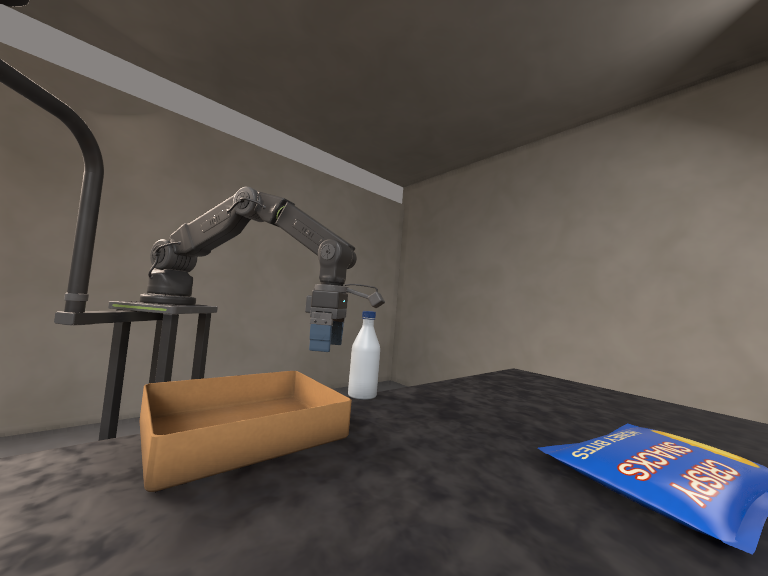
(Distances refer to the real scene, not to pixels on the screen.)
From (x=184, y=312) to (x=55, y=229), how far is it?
6.272ft

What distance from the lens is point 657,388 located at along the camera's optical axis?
1904 millimetres

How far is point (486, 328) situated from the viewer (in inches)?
111.86

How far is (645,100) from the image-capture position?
2075 mm

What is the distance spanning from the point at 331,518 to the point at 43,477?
12.68 inches

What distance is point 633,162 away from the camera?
2.113 metres

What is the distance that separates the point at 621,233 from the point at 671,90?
969 mm

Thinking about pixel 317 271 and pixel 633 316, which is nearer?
pixel 633 316

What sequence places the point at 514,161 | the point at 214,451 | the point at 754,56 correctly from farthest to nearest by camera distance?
the point at 514,161 → the point at 754,56 → the point at 214,451

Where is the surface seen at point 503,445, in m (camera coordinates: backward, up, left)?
(-0.491, -0.264, -0.201)

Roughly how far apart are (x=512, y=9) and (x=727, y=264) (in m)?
1.905

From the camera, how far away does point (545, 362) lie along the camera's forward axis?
2.419m

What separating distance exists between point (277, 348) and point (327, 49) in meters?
2.387

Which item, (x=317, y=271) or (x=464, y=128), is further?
(x=317, y=271)

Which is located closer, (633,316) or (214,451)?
(214,451)

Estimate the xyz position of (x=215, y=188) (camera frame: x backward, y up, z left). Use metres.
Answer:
(-2.438, 0.829, 1.403)

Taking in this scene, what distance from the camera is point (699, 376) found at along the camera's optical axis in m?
1.772

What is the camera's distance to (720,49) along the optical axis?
1.656 meters

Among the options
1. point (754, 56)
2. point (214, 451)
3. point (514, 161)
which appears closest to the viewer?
point (214, 451)

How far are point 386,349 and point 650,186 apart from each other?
113.58 inches

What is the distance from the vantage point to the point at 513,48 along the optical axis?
1.755 m

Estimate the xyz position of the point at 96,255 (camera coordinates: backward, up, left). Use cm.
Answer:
(-197.7, 22.0, 194.2)

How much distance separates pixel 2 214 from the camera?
1717mm
